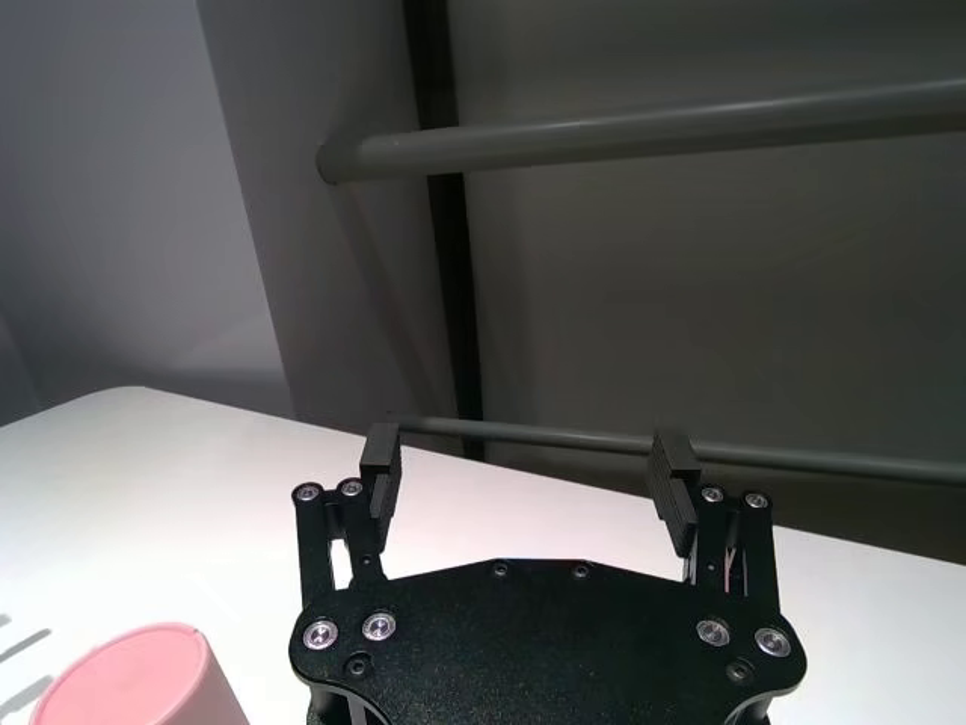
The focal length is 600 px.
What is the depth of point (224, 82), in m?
0.544
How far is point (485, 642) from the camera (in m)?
0.103
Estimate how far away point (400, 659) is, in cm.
10.0
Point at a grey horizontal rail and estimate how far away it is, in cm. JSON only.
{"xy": [930, 106], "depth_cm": 44.6}
